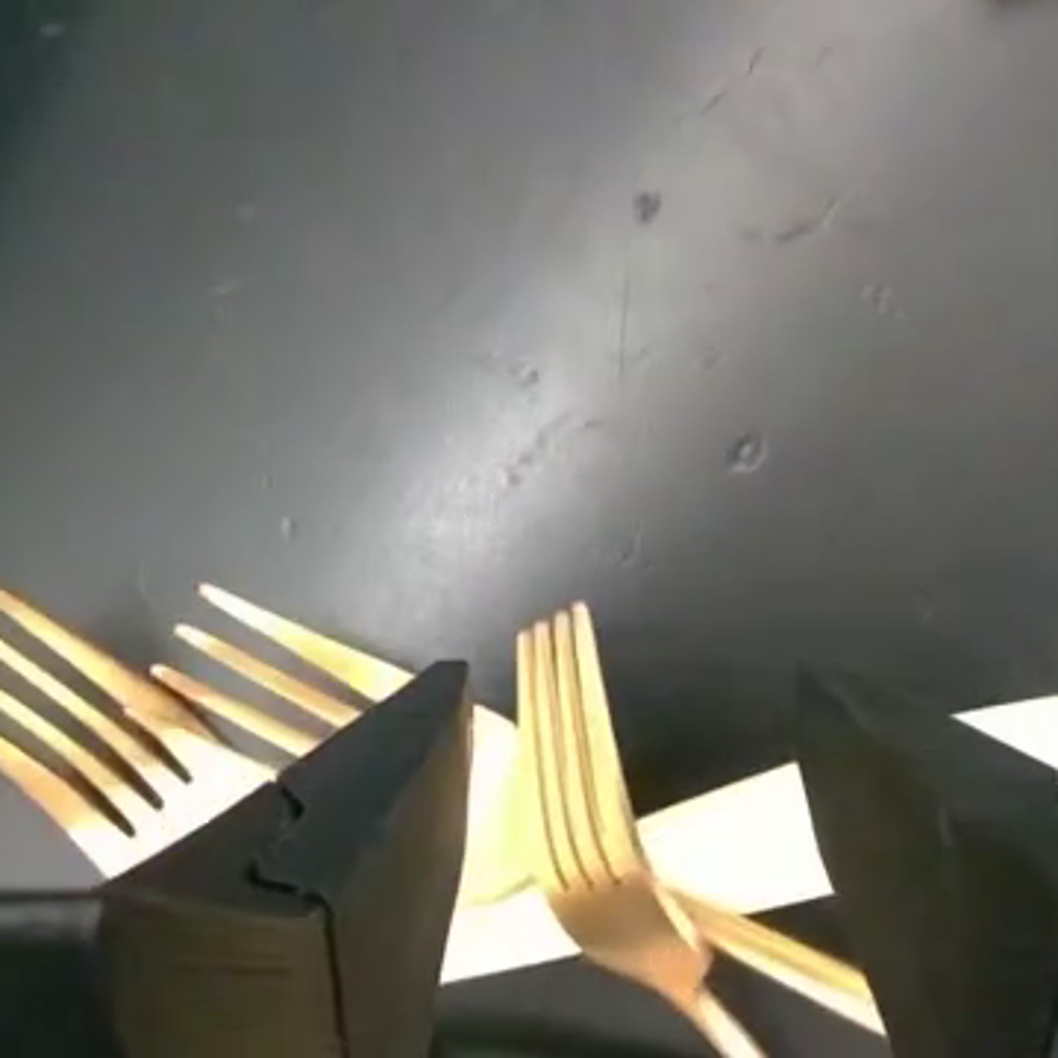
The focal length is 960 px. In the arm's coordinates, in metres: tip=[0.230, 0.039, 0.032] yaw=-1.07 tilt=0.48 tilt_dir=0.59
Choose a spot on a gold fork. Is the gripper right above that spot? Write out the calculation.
Gold fork: at (583, 771)
Spot straight below the gripper: (624, 691)
Gap right in the picture ≈ -0.006 m
Gap up in the picture ≈ -0.009 m
Picture right, in the arm's axes = (cos(yaw), sin(yaw)) = (cos(-1.07), sin(-1.07)) = (0.480, -0.877)
Picture up, in the arm's axes = (-sin(yaw), cos(yaw)) = (0.877, 0.480)
Move = gap right · picture right + gap up · picture up = -0.006 · (0.480, -0.877) + (-0.009) · (0.877, 0.480) = (-0.011, 0.001) m
Goal = tip + move = (0.230, 0.039) + (-0.011, 0.001) = (0.219, 0.040) m
Length of the move = √((-0.011)² + 0.001²) = 0.011 m
Lined up (within 0.02 m)? 0.011 < 0.02, so yes
